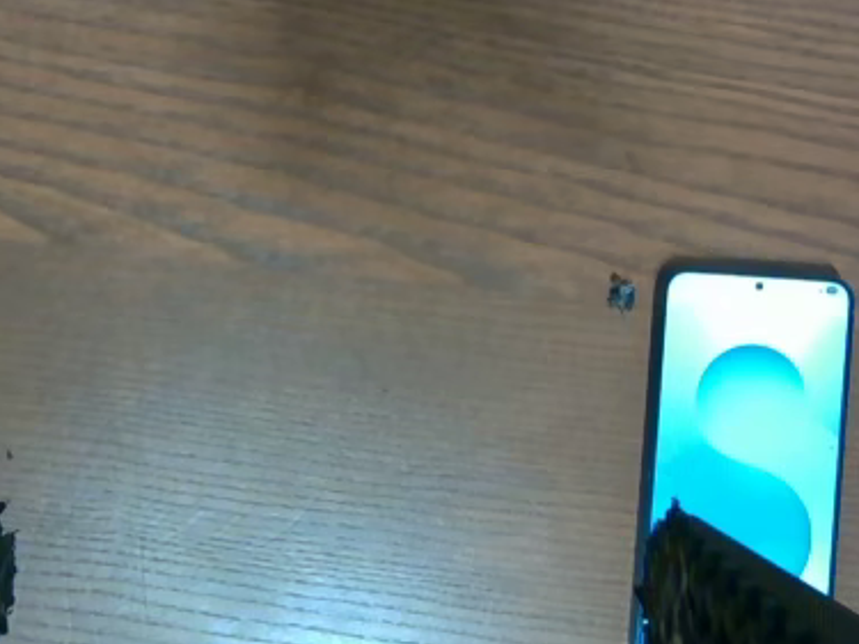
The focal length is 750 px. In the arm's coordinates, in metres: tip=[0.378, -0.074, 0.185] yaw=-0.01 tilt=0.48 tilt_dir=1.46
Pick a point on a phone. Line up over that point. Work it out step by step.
Phone: pixel (752, 315)
Going straight down, the gripper lands at: (301, 389)
Gap right in the picture ~ 0.172 m
Gap up in the picture ~ 0.031 m
Picture right, in the arm's axes = (cos(yaw), sin(yaw)) = (cos(-0.01), sin(-0.01)) = (1.000, -0.010)
Picture up, in the arm's axes = (-sin(yaw), cos(yaw)) = (0.010, 1.000)
Move = gap right * picture right + gap up * picture up = 0.172 * (1.000, -0.010) + 0.031 * (0.010, 1.000) = (0.172, 0.029) m
New position = tip + move = (0.378, -0.074) + (0.172, 0.029) = (0.550, -0.045) m
Length of the move = sqrt(0.172**2 + 0.029**2) = 0.174 m
Lined up before the move (within 0.02 m)? 0.174 >= 0.02, so no
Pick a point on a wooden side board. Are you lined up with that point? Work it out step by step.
Wooden side board: pixel (310, 464)
Going straight down, the gripper lands at: (301, 389)
Gap right in the picture ~ 0.003 m
Gap up in the picture ~ -0.029 m
Picture right, in the arm's axes = (cos(yaw), sin(yaw)) = (cos(-0.01), sin(-0.01)) = (1.000, -0.010)
Picture up, in the arm's axes = (-sin(yaw), cos(yaw)) = (0.010, 1.000)
Move = gap right * picture right + gap up * picture up = 0.003 * (1.000, -0.010) + (-0.029) * (0.010, 1.000) = (0.003, -0.029) m
New position = tip + move = (0.378, -0.074) + (0.003, -0.029) = (0.381, -0.103) m
Length of the move = sqrt(0.003**2 + (-0.029)**2) = 0.029 m
Lined up (within 0.02 m)? 0.029 >= 0.02, so no
